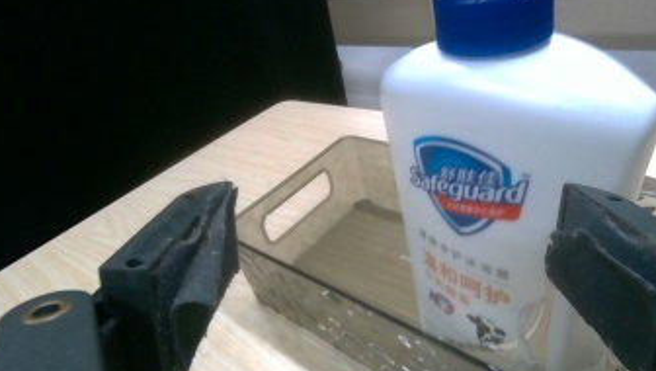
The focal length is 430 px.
[request] Can you tell how far the bottle at (516,137) is from the camera, in millimeters? No need to be exact. Say it as you would aloud.
[reply] One hundred twenty-three millimetres
[request] Along the viewing direction, how far away is the tray at (332,293), in millimeters? No need to be exact. Say it as you would aloud.
[reply] Two hundred forty-five millimetres
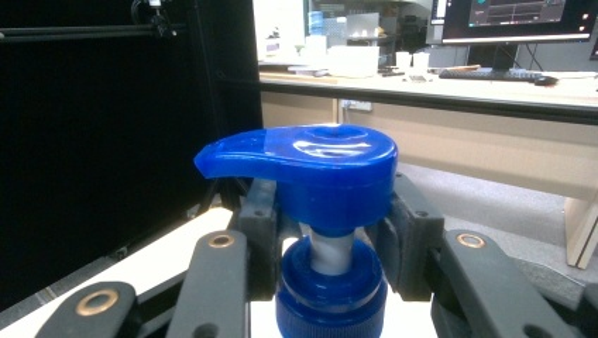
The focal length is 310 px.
[request] Can you tell how far the surface at (192,73) is from the camera, in millimeters? No need to be exact. Say it as you would aloud.
[reply] One thousand four hundred one millimetres
[request] Along the viewing direction, how far away is the surface at (50,120), in millimeters? No need to be exact. Say it as you would aloud.
[reply] One thousand forty-three millimetres
